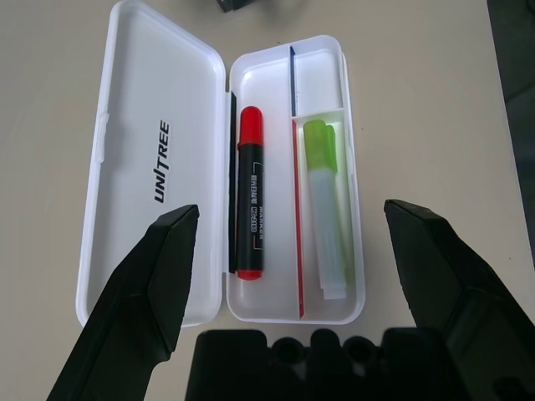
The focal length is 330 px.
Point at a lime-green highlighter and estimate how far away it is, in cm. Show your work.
Pixel: (326, 210)
Opposite edges: (317, 120), (333, 298)
Span in pixels = √((333 − 317)² + (298 − 120)²) = 179 px
True span ≈ 11.1 cm
Distance from the camera = focal length × true span / span in pixels = 330 × 11.1 / 179 = 20.5 cm
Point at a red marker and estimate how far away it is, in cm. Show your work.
Pixel: (250, 201)
Opposite edges: (249, 106), (249, 279)
Span in pixels = 279 − 106 = 173 px
True span ≈ 12.1 cm
Distance from the camera = focal length × true span / span in pixels = 330 × 12.1 / 173 = 23.1 cm
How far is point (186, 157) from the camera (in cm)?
21.5
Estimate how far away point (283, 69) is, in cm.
24.5
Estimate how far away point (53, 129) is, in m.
0.31
